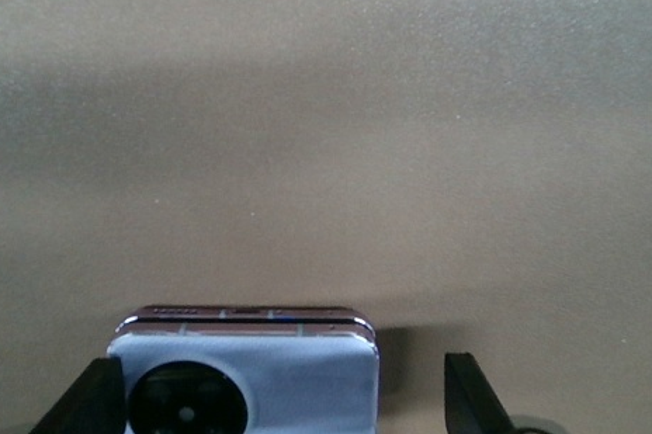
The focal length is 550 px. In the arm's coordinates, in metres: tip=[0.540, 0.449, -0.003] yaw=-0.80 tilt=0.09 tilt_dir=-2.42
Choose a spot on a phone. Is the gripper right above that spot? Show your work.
Phone: pixel (245, 417)
Going straight down, the gripper lands at: (285, 364)
Error right in the picture ≈ -0.010 m
Error up in the picture ≈ -0.006 m
Picture right, in the arm's axes = (cos(yaw), sin(yaw)) = (cos(-0.80), sin(-0.80)) = (0.697, -0.717)
Picture up, in the arm's axes = (-sin(yaw), cos(yaw)) = (0.717, 0.697)
Move = error right × picture right + error up × picture up = -0.010 × (0.697, -0.717) + (-0.006) × (0.717, 0.697) = (-0.011, 0.003) m
Target = tip + move = (0.540, 0.449) + (-0.011, 0.003) = (0.529, 0.452) m
Distance to move = √((-0.011)² + 0.003²) = 0.011 m
Lined up (within 0.02 m)? 0.011 < 0.02, so yes
